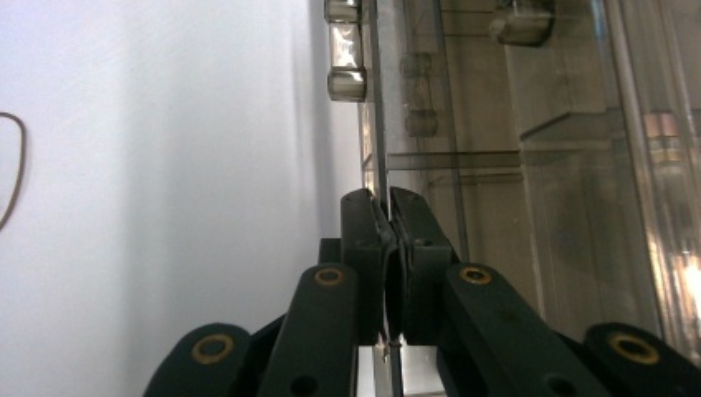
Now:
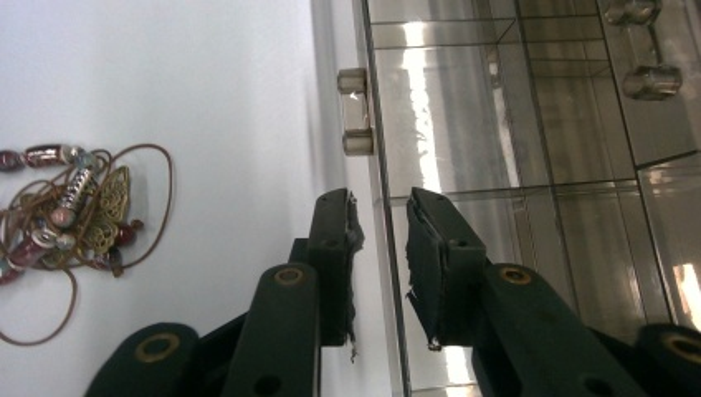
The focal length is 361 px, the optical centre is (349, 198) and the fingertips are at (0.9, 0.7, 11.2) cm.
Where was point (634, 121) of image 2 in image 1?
[514, 75]
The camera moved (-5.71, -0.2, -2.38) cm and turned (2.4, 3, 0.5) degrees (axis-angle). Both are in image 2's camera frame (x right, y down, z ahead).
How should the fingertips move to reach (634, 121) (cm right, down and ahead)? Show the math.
Match in image 1: (514, 75)
Lens distortion: small
With the camera's turn undone = (514, 75) rotated by (-2.4, -3, -0.5) degrees = (489, 93)
Shift in x = 489 - 634 = -145 px
Pixels from centre = 489 - 349 = 140 px
Depth = (focal length · move right - pixels from centre · move ahead) / shift = (361 · (-5.71) - 140 · (-2.38)) / (-145) = (-2061.31 - (-333.2)) / (-145) = -1728.11 / (-145) = 11.9 cm
Right of the camera = (x - centre x) · depth / focal length = (634 - 349) · 11.9 / 361 = 9.4 cm
Down from the camera = (y - centre y) · depth / focal length = (121 - 198) · 11.9 / 361 = -2.5 cm
From the fingertips = (right, down, depth) - fingertips = (9.4, -2.5, 11.9) - (0.9, 0.7, 11.2) = (8.5, -3.2, 0.7) cm
Between the fingers? no
